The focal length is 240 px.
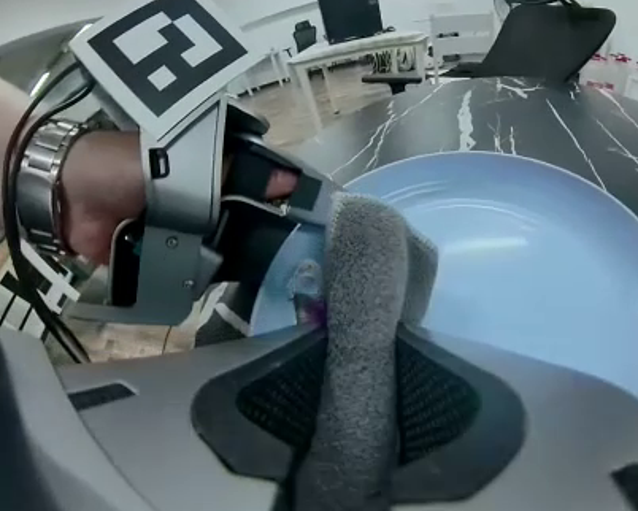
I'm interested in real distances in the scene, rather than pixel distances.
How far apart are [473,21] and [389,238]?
157.0 centimetres

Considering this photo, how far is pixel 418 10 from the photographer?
274.0cm

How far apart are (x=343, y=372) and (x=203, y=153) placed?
0.10 metres

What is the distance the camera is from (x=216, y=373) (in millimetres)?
64

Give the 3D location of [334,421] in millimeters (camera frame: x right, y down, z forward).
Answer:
(4, 70, 94)

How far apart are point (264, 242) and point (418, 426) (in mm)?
128

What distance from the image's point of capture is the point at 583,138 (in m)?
0.16

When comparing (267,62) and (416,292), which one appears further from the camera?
(267,62)

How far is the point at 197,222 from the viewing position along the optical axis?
0.09 meters

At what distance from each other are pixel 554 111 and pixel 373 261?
39.2 centimetres

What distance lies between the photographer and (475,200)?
163 mm

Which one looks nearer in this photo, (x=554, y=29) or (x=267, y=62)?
(x=554, y=29)

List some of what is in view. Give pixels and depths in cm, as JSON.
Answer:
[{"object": "fuzzy grey cloth", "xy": [364, 327], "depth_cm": 9.4}]

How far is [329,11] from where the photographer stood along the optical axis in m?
1.04

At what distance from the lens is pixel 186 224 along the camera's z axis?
92mm

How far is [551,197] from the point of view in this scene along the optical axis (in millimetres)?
122

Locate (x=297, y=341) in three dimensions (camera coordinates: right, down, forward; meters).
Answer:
(-0.008, 0.031, 0.088)

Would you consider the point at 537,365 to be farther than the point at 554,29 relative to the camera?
No
